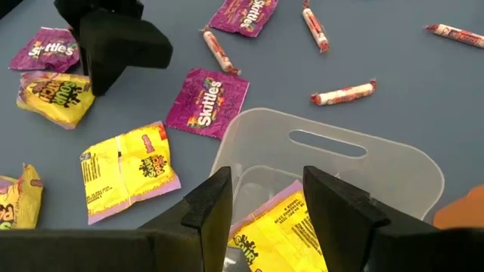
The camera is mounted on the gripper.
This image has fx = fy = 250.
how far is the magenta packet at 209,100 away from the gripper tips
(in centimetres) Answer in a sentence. Right now, the magenta packet at 209,100 is 17.4 centimeters from the gripper tips.
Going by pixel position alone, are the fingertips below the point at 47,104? Yes.
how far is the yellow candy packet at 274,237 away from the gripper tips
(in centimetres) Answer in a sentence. Right now, the yellow candy packet at 274,237 is 8.3 centimeters from the gripper tips.
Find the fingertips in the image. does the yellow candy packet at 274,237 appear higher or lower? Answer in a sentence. The yellow candy packet at 274,237 is lower in the image.
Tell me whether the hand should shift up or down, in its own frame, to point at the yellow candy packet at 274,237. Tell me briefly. You'd move down.
